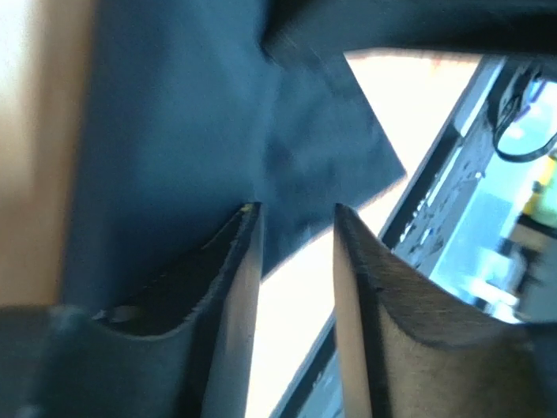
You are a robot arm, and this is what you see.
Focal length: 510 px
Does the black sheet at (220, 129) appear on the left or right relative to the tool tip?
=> Left
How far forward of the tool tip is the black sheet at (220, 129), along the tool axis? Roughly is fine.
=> 0.01 metres
